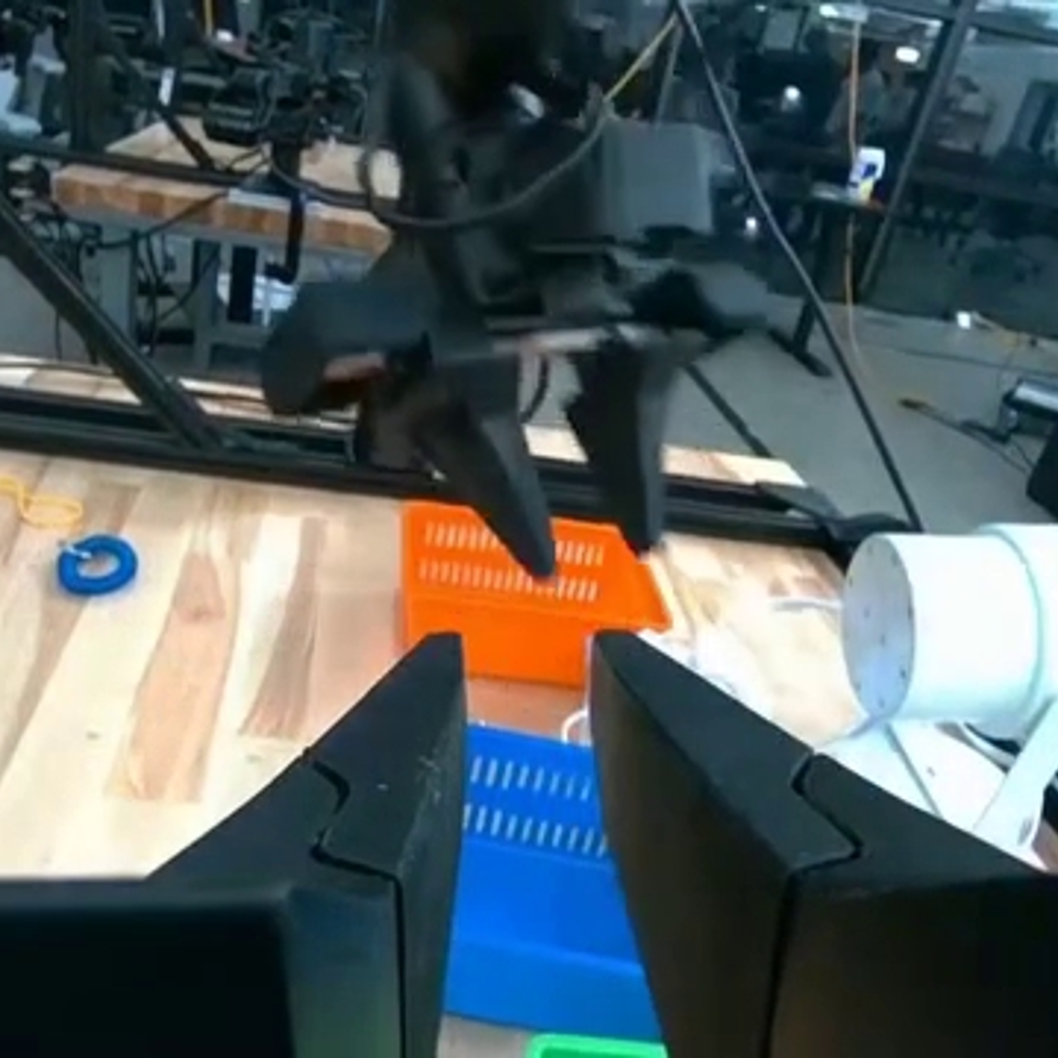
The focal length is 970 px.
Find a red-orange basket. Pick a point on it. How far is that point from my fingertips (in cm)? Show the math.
Where the fingertips would meet: at (550, 691), depth ≈ 10.9 cm
Red-orange basket: at (524, 618), depth ≈ 52.3 cm
Ahead = object depth − fingertip depth = 52.3 − 10.9 = 41.4 cm
Right of the fingertips ≈ 2.6 cm
Down from the fingertips ≈ 3.1 cm
Distance = √(ahead² + right² + down²) = √(41.4² + 2.6² + 3.1²) = 41.6 cm
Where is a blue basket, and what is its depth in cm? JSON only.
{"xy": [542, 953], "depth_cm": 32.4}
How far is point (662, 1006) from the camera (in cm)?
8.5
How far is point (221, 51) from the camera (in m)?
1.979
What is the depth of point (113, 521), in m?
0.630
